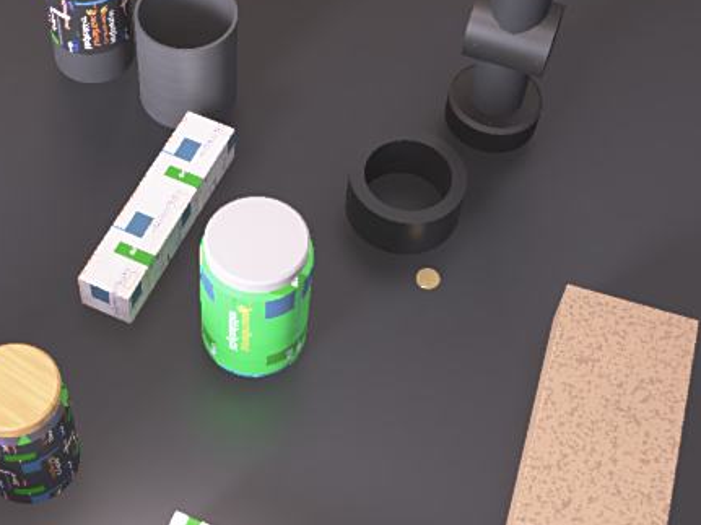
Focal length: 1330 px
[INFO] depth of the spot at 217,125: 116.4 cm
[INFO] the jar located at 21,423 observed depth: 90.0 cm
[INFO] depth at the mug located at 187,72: 114.3 cm
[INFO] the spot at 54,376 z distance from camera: 92.1 cm
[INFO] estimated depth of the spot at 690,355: 105.6 cm
